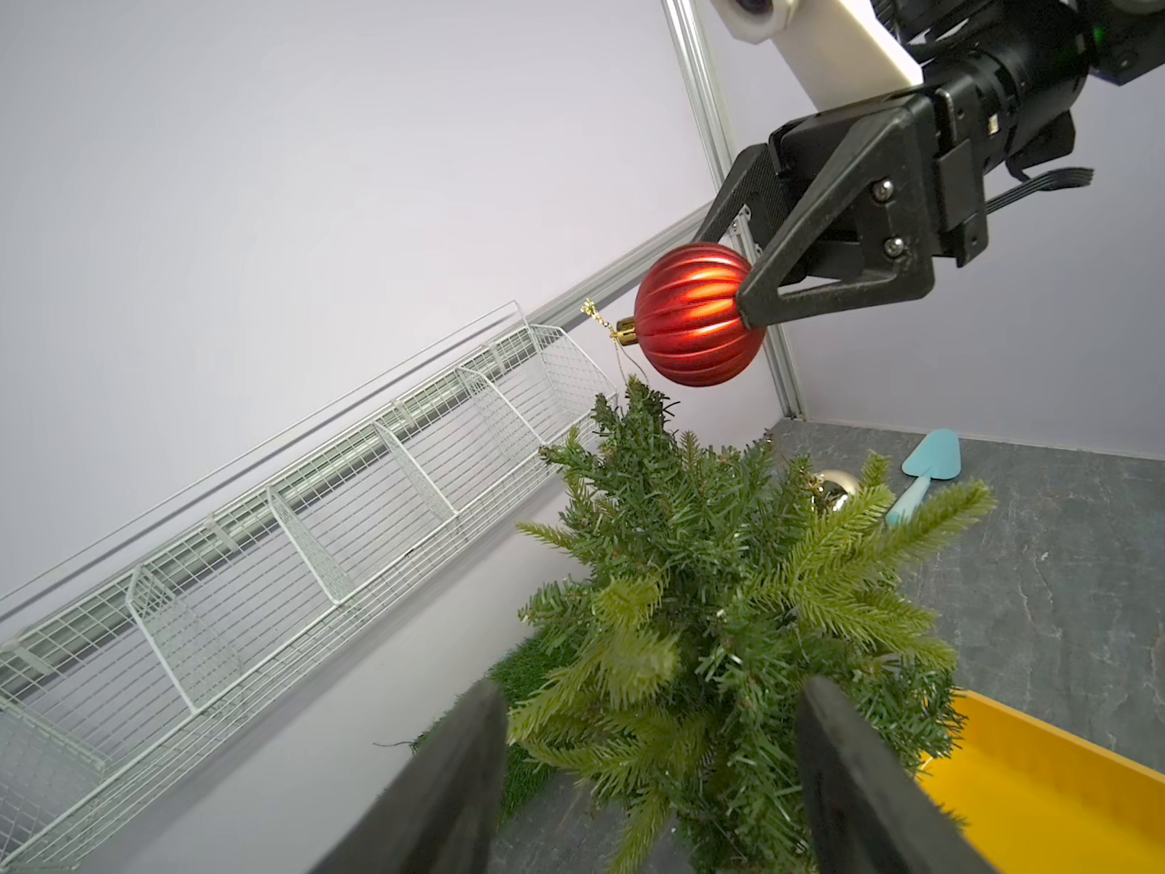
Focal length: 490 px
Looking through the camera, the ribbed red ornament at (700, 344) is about 0.182m away.
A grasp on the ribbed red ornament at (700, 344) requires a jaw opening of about 0.040m.
